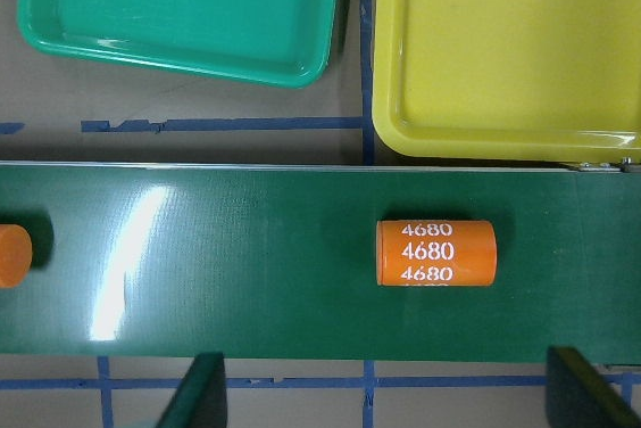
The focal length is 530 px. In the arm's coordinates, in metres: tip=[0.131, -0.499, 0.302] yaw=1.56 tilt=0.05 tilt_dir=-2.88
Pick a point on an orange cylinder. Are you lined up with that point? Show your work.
Orange cylinder: pixel (421, 253)
Going straight down, the gripper lands at: (364, 227)
Offset right in the image: about 0.039 m
Offset up in the image: about -0.015 m
Image right, in the arm's axes = (cos(yaw), sin(yaw)) = (cos(1.56), sin(1.56)) = (0.011, 1.000)
Image up, in the arm's axes = (-sin(yaw), cos(yaw)) = (-1.000, 0.011)
Move = offset right * image right + offset up * image up = 0.039 * (0.011, 1.000) + (-0.015) * (-1.000, 0.011) = (0.015, 0.039) m
Goal = tip + move = (0.131, -0.499) + (0.015, 0.039) = (0.146, -0.460) m
Distance to move = sqrt(0.015^2 + 0.039^2) = 0.042 m
Lined up (within 0.02 m)? 0.042 >= 0.02, so no
